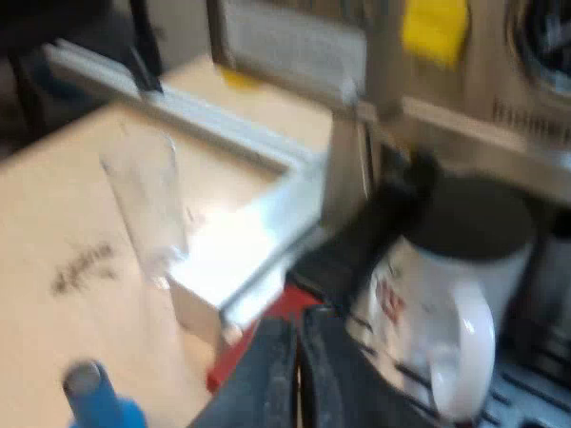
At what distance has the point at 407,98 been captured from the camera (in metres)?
0.215

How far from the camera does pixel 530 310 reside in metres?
0.371

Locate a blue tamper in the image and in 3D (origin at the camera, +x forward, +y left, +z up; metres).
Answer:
(101,409), at (0.351, 0.111, -0.118)

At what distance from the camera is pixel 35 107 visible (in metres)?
1.520

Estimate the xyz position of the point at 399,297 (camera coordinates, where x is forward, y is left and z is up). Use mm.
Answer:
(322, -63, -46)

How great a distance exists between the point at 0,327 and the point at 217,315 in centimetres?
17.6

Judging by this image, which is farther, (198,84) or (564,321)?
(198,84)

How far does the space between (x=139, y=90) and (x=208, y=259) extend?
31.3 cm

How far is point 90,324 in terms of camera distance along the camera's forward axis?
44.9 cm

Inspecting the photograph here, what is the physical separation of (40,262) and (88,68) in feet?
1.039

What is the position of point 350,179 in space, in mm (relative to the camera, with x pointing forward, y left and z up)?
(407, -46, 24)

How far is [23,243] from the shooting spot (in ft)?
1.689

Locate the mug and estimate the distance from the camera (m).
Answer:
(454, 300), 0.294 m

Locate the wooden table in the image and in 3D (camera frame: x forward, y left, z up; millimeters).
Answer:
[62, 242], at (517, 196, -25)

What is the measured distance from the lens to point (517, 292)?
367mm

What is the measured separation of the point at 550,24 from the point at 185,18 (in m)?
1.705

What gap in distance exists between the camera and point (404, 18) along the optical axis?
197 mm

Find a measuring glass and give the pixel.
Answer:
[148, 204]

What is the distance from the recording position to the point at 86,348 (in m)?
0.433

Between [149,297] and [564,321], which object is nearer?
[564,321]

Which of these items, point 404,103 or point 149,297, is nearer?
point 404,103
